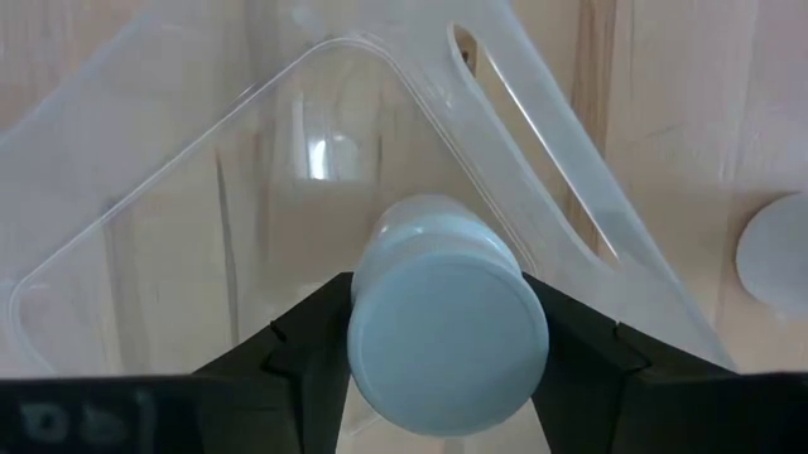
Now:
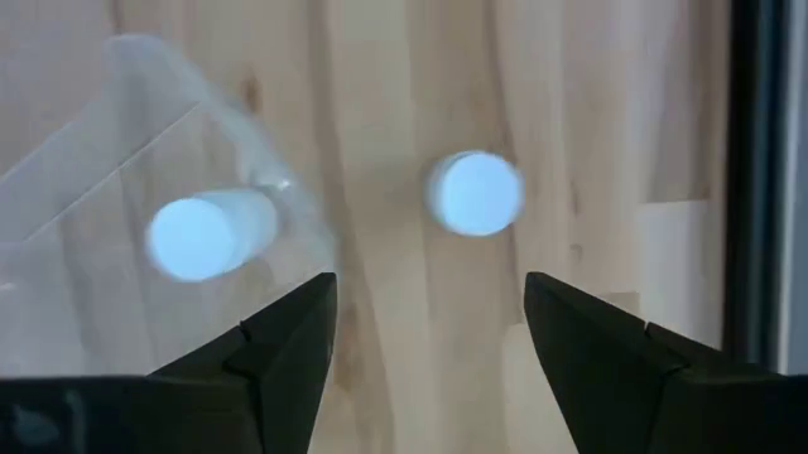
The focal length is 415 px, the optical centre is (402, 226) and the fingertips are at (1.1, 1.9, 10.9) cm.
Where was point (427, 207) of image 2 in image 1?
[738, 276]
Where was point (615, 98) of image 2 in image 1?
out of view
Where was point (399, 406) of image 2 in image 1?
out of view
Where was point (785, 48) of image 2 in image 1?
out of view
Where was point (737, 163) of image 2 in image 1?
out of view
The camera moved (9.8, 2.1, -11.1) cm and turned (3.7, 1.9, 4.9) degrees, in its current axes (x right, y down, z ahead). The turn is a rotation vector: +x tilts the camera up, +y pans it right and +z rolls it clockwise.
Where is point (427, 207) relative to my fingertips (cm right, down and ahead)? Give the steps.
Match in image 1: (738, 276)
Lens distortion: small
Without the rotation = (738, 276) rotated by (-3.7, -1.9, -4.9) degrees = (722, 274)
Shift in x = 722 - 427 = 295 px
Pixels from centre = 722 - 402 = 320 px
Depth = (focal length * move right - pixels from centre * move ahead) / shift = (415 * 9.8 - 320 * (-11.1)) / 295 = (4067 - (-3552)) / 295 = 7619 / 295 = 25.8 cm
Right of the camera = (x - centre x) * depth / focal length = (427 - 402) * 25.8 / 415 = 1.6 cm
Down from the camera = (y - centre y) * depth / focal length = (207 - 226) * 25.8 / 415 = -1.2 cm
Offset = (right, down, depth) - fingertips = (1.6, -1.2, 25.8) - (1.1, 1.9, 10.9) = (0.5, -3.1, 14.9) cm
Between the fingers? no
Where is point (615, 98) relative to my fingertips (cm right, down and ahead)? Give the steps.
Match in image 1: out of view, so can't triangulate
Depth ~ 24.3 cm
Right of the camera ~ 12.7 cm
Down from the camera ~ -7.5 cm
Offset = (right, down, depth) - fingertips = (12.7, -7.5, 24.3) - (1.1, 1.9, 10.9) = (11.6, -9.4, 13.4) cm
Between the fingers? no
